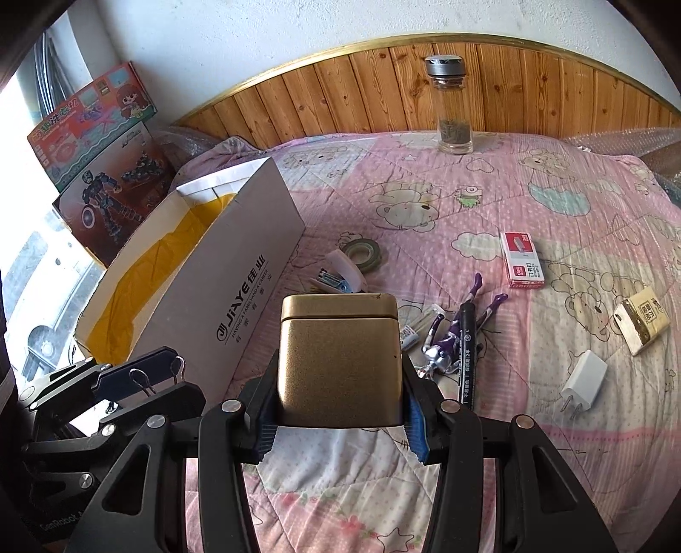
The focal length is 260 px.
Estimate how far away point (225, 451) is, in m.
0.056
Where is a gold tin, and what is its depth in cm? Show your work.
Location: (339, 348)
Edges: (278, 361), (400, 360)
Apparent size = √((400 - 278)² + (361 - 360)²) = 122 px
Physical size ≈ 4.5 cm
Distance = focal length · physical size / apparent size = 260 · 4.5 / 122 = 9.6 cm
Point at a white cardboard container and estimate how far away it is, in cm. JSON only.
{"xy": [199, 312], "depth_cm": 20.5}
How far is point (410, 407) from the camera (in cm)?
8.2
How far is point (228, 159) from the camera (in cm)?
69.4
